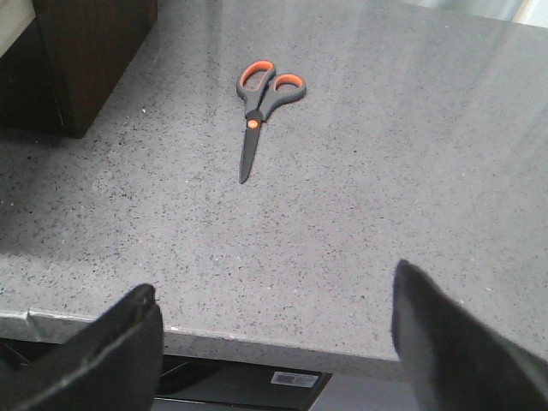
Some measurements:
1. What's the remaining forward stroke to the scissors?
0.378 m in the pointing direction.
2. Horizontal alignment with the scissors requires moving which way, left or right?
Easy: left.
